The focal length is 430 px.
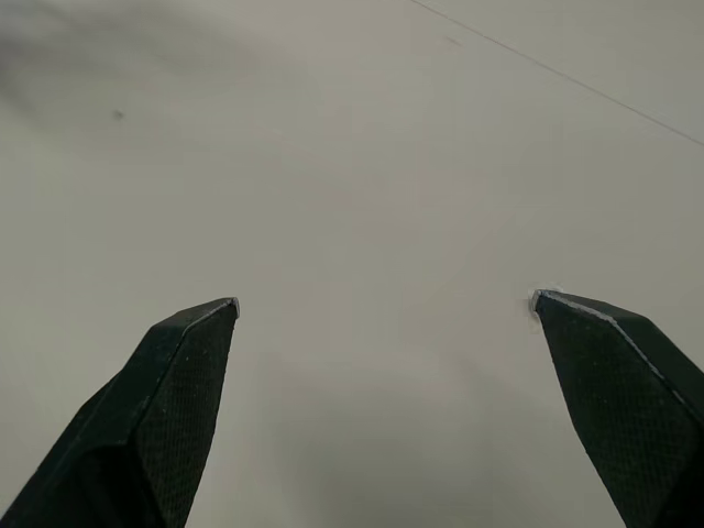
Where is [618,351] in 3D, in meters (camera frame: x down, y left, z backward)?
(0.014, -0.044, -0.071)

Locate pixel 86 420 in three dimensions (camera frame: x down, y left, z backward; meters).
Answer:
(0.021, 0.037, -0.059)

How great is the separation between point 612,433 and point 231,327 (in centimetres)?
8.0

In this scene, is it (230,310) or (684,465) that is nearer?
(684,465)

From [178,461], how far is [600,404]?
7.3 cm

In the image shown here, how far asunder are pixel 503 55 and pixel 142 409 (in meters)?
0.327

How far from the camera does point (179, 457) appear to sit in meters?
0.068

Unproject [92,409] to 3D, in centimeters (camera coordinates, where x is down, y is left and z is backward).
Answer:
(2.0, 3.7, -6.0)

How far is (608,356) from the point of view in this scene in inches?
2.91

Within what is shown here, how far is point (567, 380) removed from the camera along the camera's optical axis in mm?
89

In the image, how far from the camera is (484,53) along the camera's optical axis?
0.304 meters

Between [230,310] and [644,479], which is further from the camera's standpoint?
[230,310]

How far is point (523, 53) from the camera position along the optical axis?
1.006 feet

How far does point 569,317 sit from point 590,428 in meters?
0.021

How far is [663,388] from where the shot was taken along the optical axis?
0.201 feet

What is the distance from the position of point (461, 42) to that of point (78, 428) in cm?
33.0

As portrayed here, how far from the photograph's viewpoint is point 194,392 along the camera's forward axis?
7.5cm

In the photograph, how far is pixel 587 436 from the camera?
8.1cm

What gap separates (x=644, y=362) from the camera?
0.214 feet
